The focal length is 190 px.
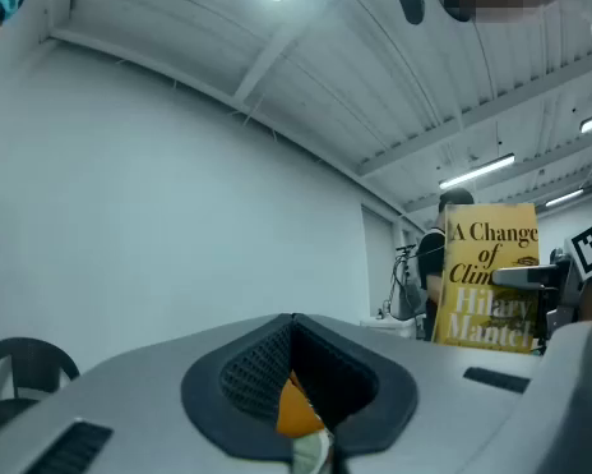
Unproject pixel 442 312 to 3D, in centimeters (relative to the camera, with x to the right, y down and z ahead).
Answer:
(26.2, 14.0, 29.2)

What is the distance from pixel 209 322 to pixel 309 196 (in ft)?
5.05

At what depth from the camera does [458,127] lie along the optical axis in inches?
61.88

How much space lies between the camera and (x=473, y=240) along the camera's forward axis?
27.4cm

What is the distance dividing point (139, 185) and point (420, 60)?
2.40 meters

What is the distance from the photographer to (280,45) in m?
0.99

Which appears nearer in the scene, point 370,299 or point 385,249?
point 370,299

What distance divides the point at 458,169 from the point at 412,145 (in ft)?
4.21

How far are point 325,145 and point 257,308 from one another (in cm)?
195.8

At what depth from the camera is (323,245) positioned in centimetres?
206.4

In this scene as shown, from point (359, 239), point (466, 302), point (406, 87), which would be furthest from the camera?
point (359, 239)

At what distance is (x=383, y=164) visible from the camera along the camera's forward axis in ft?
7.60

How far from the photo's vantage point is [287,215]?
181.4 cm

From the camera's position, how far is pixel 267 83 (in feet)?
4.74

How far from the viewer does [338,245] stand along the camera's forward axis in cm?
224.1

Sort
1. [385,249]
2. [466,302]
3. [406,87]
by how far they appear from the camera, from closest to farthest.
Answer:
[466,302], [406,87], [385,249]

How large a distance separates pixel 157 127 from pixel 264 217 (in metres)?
1.13

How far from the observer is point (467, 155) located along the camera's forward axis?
2132 millimetres

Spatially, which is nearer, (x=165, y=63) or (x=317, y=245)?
(x=165, y=63)

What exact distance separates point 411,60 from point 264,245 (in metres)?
2.05

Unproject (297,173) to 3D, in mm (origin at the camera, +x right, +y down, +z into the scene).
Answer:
(22, -695, 2027)

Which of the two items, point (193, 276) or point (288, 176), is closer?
point (193, 276)

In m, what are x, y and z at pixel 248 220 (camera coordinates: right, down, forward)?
(-0.386, -0.132, 1.526)
